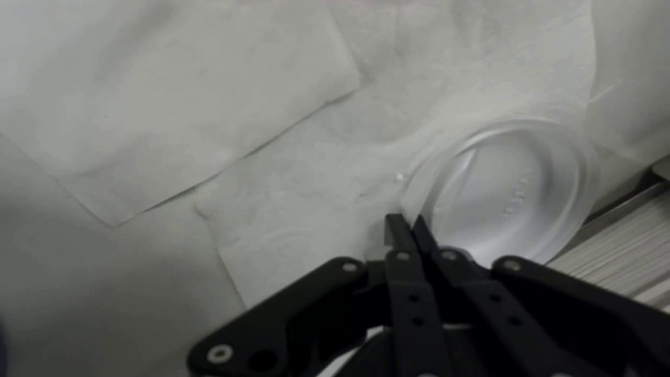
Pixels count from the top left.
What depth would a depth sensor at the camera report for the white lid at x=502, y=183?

7.1 inches

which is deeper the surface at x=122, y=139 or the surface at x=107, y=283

The surface at x=107, y=283

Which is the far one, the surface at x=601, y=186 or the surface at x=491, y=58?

The surface at x=601, y=186

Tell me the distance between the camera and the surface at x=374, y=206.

6.9 inches

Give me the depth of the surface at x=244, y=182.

6.3 inches

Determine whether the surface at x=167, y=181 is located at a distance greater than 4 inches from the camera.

Yep

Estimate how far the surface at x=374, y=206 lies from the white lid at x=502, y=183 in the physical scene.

2.4 inches

